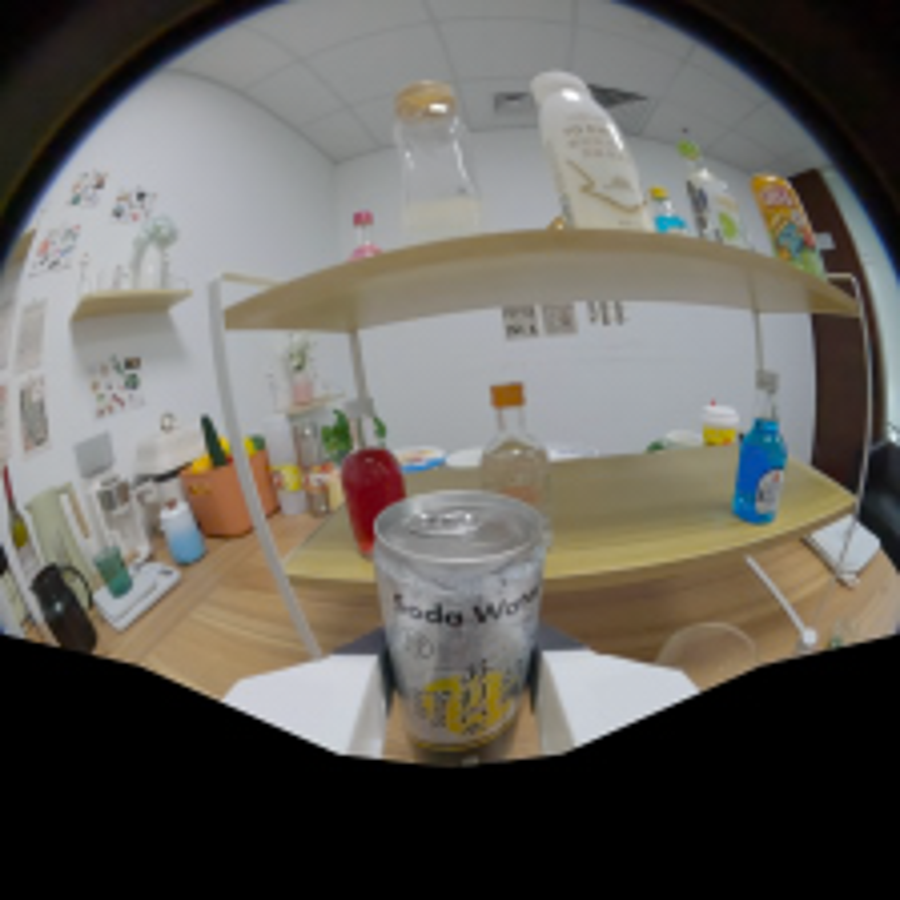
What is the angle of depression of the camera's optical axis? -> 17°
